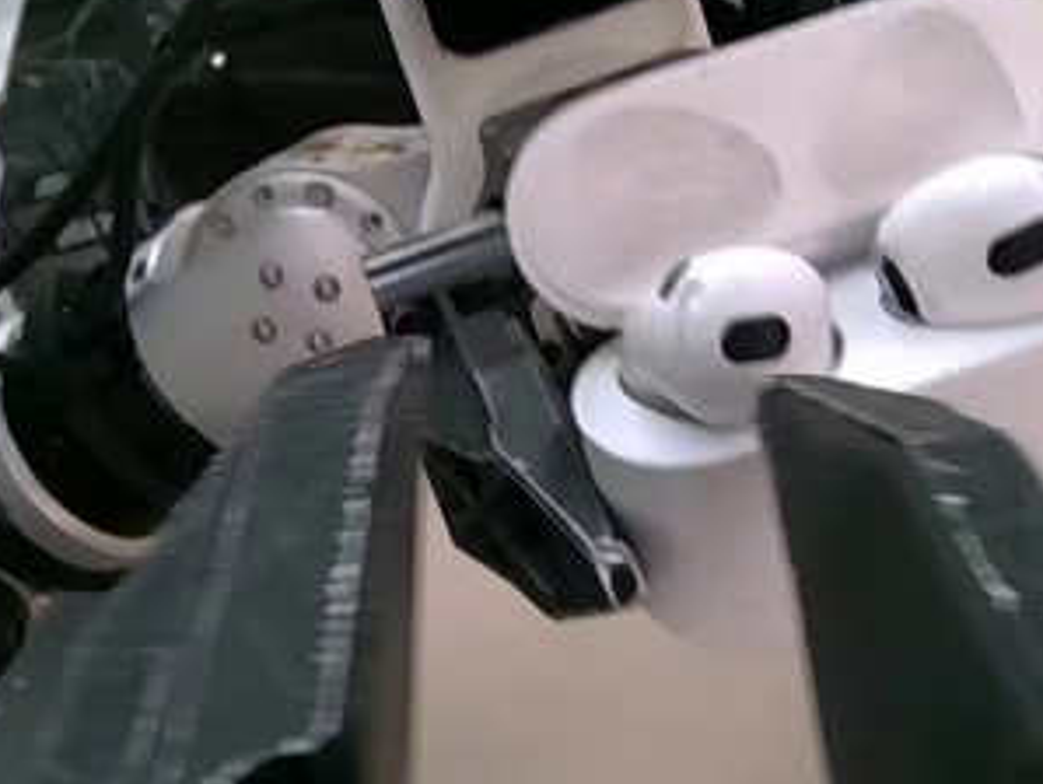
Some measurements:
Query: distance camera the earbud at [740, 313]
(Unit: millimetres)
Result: 148 millimetres from the camera.
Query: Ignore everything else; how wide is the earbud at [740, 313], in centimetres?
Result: Somewhere near 2.3 centimetres.
